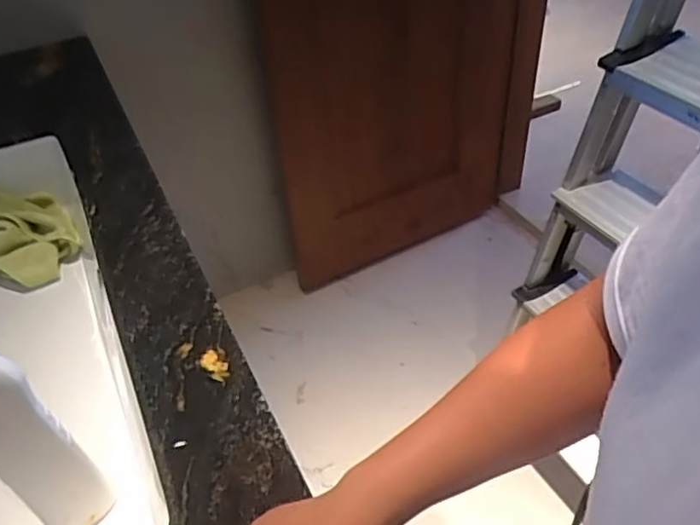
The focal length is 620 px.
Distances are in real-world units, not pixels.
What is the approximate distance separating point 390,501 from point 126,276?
1.495ft

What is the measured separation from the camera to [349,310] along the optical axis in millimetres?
1712

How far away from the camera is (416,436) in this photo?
397mm

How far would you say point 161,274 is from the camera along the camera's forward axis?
2.328 feet

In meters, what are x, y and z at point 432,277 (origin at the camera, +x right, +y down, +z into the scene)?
(0.236, 0.043, 1.766)

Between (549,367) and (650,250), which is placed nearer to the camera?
(650,250)

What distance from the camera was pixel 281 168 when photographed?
1.609m

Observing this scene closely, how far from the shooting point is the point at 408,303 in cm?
171.9

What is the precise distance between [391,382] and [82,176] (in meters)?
0.966

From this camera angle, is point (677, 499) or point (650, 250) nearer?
point (677, 499)

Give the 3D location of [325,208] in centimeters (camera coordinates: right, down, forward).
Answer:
(-6.9, -15.1, 172.7)

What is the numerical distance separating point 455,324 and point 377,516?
54.72 inches

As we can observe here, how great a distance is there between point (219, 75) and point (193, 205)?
1.215 ft

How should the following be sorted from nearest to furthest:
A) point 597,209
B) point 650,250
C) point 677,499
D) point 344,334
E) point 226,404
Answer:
1. point 677,499
2. point 650,250
3. point 226,404
4. point 597,209
5. point 344,334

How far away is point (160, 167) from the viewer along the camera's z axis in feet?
5.235

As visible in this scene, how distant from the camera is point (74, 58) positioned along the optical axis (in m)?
1.139

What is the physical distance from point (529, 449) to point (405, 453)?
77mm

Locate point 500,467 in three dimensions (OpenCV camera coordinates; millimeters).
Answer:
(95, 130, 390)

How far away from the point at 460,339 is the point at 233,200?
0.732m

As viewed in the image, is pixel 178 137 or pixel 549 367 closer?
pixel 549 367

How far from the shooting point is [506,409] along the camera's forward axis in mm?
382

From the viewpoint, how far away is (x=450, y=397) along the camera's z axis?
41.1 cm

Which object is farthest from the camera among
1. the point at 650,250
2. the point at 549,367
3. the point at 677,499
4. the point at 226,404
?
the point at 226,404
